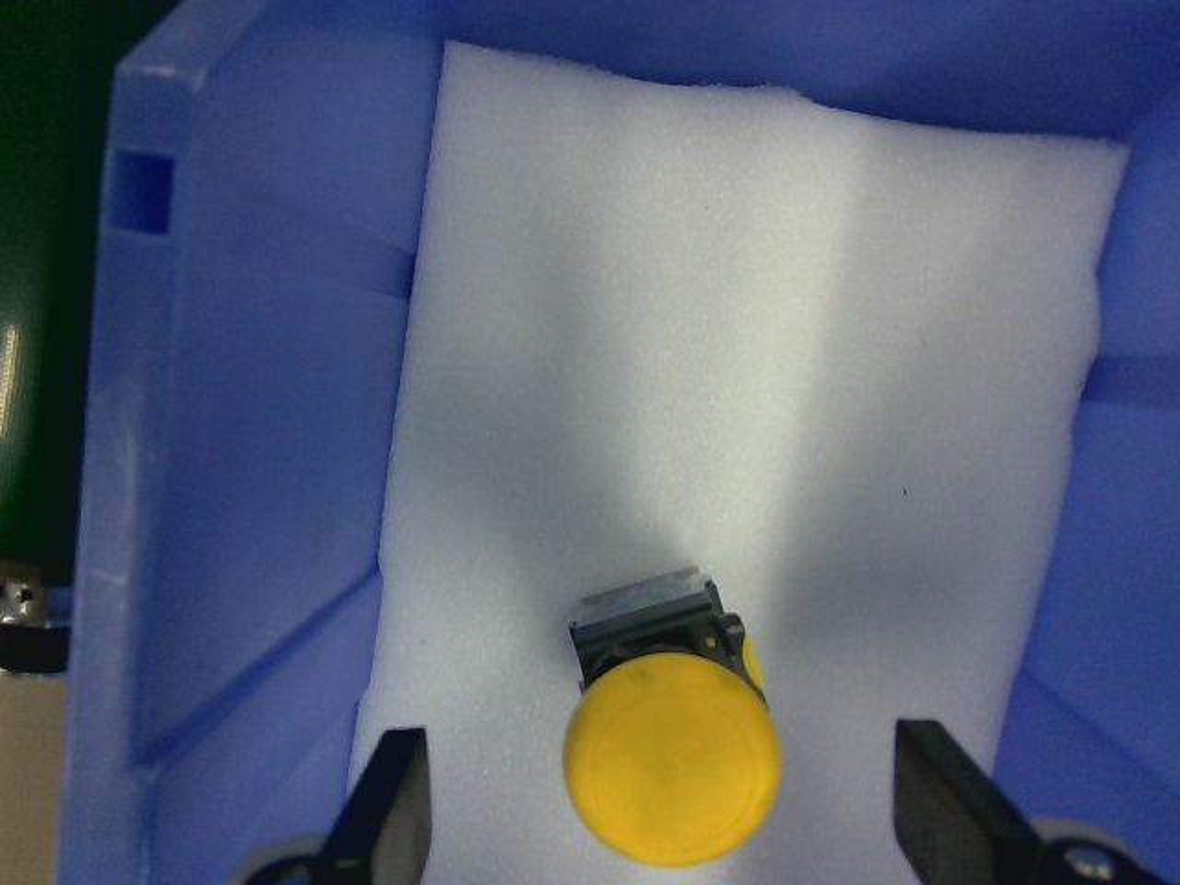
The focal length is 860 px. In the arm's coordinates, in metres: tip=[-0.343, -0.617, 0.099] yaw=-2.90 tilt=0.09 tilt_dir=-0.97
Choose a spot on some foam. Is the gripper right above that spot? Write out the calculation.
Foam: at (760, 336)
Spot straight below the gripper: (656, 751)
Error right in the image ≈ 0.029 m
Error up in the image ≈ 0.081 m
Image right, in the arm's axes = (cos(yaw), sin(yaw)) = (cos(-2.90), sin(-2.90)) = (-0.971, -0.239)
Image up, in the arm's axes = (-sin(yaw), cos(yaw)) = (0.239, -0.971)
Move = error right * image right + error up * image up = 0.029 * (-0.971, -0.239) + 0.081 * (0.239, -0.971) = (-0.009, -0.086) m
New position = tip + move = (-0.343, -0.617) + (-0.009, -0.086) = (-0.352, -0.703) m
Length of the move = sqrt((-0.009)^2 + (-0.086)^2) = 0.086 m
Lined up (within 0.02 m)? 0.086 >= 0.02, so no
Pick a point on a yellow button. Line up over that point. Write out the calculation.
Yellow button: at (670, 738)
Spot straight below the gripper: (656, 751)
Error right in the image ≈ 0.003 m
Error up in the image ≈ 0.004 m
Image right, in the arm's axes = (cos(yaw), sin(yaw)) = (cos(-2.90), sin(-2.90)) = (-0.971, -0.239)
Image up, in the arm's axes = (-sin(yaw), cos(yaw)) = (0.239, -0.971)
Move = error right * image right + error up * image up = 0.003 * (-0.971, -0.239) + 0.004 * (0.239, -0.971) = (-0.002, -0.005) m
New position = tip + move = (-0.343, -0.617) + (-0.002, -0.005) = (-0.345, -0.622) m
Length of the move = sqrt((-0.002)^2 + (-0.005)^2) = 0.005 m
Lined up already (within 0.02 m)? 0.005 < 0.02, so yes
